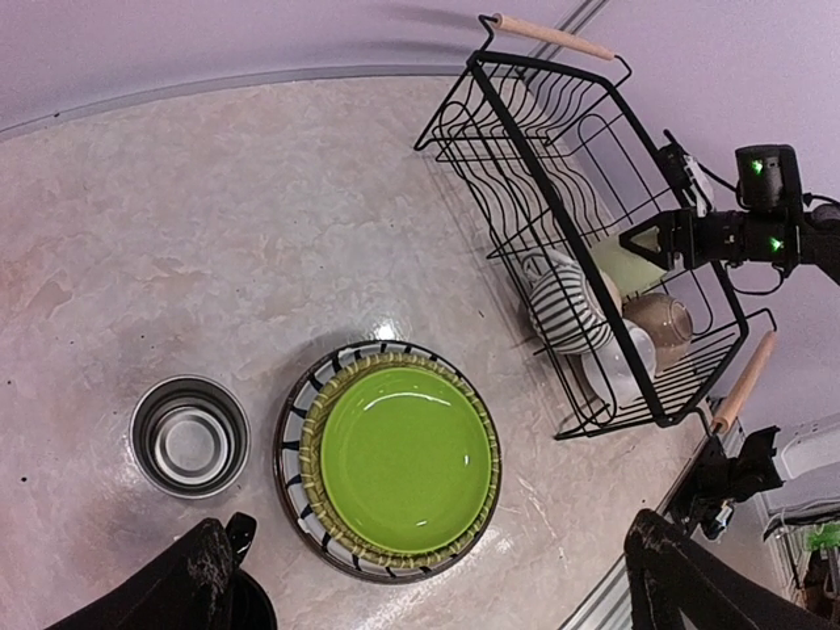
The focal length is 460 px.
How far off is the lime-green plate at (407, 460) from whoever took this picture?
0.367 metres
How far off is the striped cup at (567, 305) from whoever took this picture?
0.442 metres
Looking at the image, how far left or right of the fingertips is the lime-green plate at (407, 460)?
Left 0.011 metres
To center the gripper on the striped cup at (567, 305), go left or right?
Right
